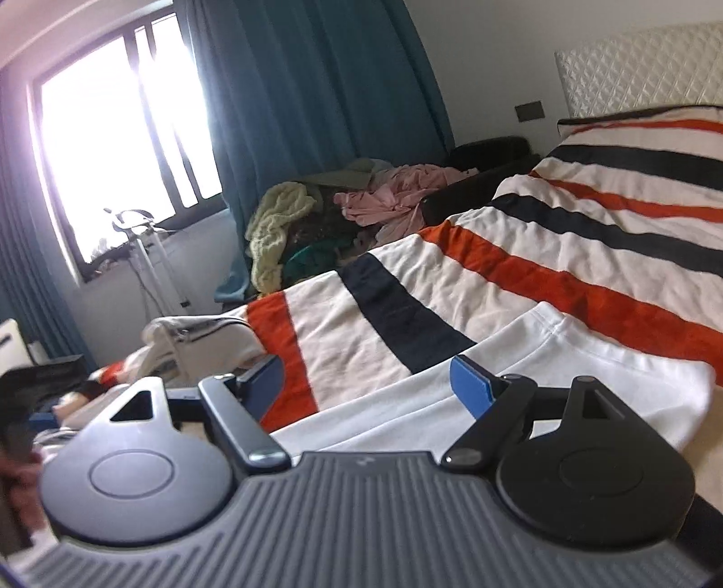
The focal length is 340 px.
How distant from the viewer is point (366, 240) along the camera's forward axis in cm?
134.7

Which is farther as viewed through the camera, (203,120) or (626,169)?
(203,120)

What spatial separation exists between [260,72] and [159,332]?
1.574m

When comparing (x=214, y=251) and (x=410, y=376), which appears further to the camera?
(x=214, y=251)

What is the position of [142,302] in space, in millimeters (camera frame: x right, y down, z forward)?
(-1225, 112, 1529)

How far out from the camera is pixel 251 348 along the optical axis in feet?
1.662

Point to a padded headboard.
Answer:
(641, 68)

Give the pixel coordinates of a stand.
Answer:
[145,253]

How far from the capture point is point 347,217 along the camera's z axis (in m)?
1.358

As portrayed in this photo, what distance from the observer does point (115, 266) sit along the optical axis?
145.9cm

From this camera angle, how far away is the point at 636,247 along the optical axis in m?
0.406

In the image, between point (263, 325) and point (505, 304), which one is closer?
point (505, 304)

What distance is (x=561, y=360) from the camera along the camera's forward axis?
11.63 inches

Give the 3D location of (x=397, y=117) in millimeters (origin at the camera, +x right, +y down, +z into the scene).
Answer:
(168, -967, 1819)

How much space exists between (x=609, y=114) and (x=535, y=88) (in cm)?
52.0

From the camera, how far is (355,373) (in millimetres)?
402

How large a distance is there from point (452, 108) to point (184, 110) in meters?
1.602

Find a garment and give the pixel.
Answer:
[204, 333]

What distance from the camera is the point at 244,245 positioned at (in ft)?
5.155

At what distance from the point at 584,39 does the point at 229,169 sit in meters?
1.713

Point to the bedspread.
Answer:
(520, 253)
